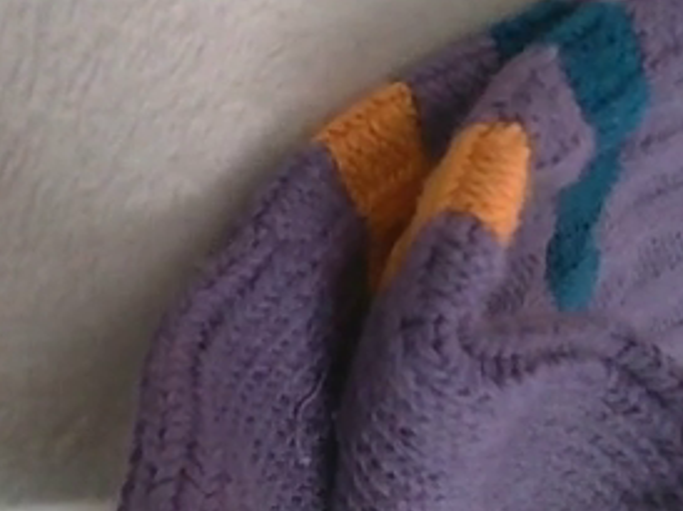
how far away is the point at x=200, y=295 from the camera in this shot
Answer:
I'd say 8.5 cm.
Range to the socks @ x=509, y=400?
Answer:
It's roughly 8.8 cm from the lens.
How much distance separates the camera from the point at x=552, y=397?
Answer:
Roughly 9.3 cm from the viewpoint.
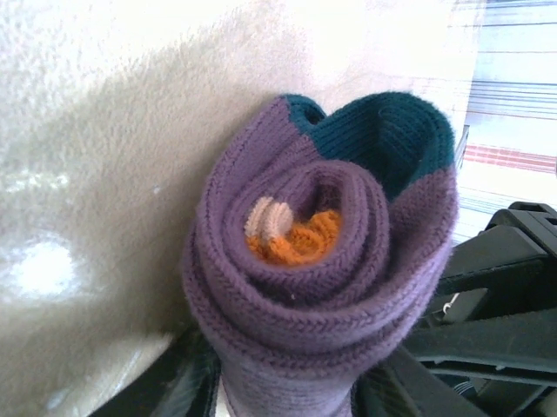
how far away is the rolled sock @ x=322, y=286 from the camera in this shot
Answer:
I'd say 6.0 cm.
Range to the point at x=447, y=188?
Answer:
It's roughly 6.5 cm from the lens.
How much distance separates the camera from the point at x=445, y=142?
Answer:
Roughly 7.1 cm from the viewpoint.
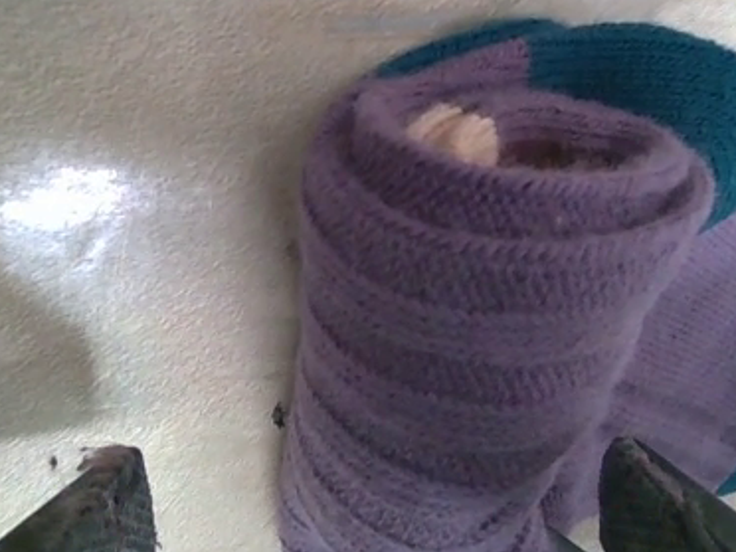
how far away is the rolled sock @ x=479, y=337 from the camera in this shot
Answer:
I'd say 8.2 cm.
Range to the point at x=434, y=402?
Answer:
It's roughly 8.8 cm from the lens.
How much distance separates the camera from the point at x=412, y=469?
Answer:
Roughly 9.5 cm from the viewpoint.
